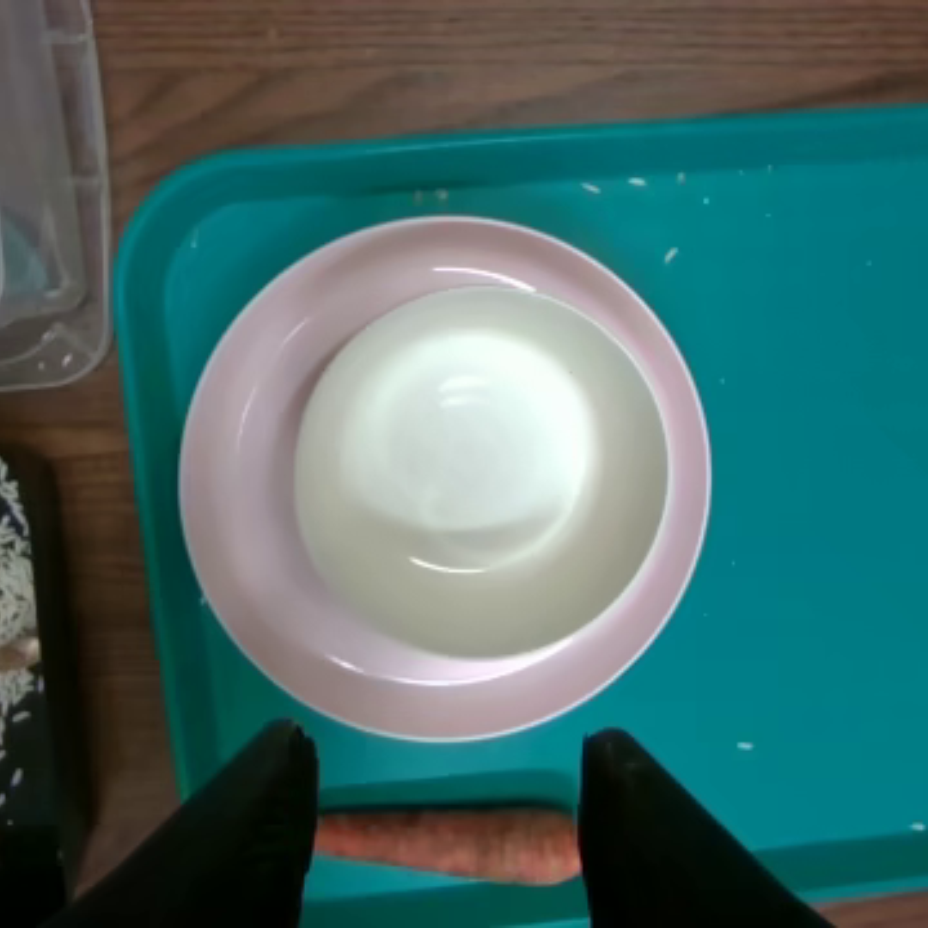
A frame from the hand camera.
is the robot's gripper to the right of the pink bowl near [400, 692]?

Yes.

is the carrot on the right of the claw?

Yes.

